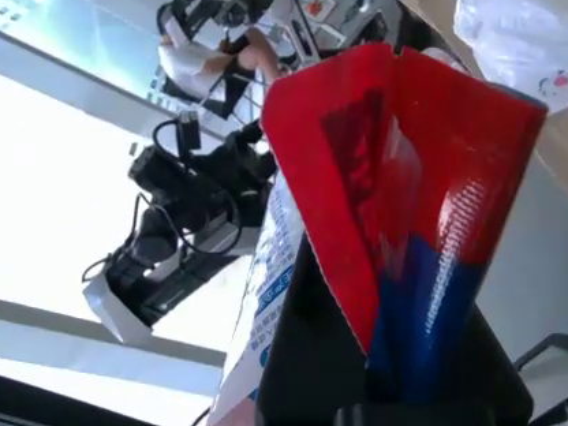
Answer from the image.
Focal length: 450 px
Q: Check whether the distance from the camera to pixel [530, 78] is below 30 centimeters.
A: No.
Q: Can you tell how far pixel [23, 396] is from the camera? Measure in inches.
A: Depth: 12.8 inches.
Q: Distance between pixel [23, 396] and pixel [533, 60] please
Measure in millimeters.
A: Straight line: 527 millimeters.
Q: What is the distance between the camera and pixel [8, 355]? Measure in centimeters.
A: The camera is 190.4 centimeters from pixel [8, 355].
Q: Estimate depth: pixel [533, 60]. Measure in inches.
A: I'd say 16.9 inches.
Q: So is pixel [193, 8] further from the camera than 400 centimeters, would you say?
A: No.
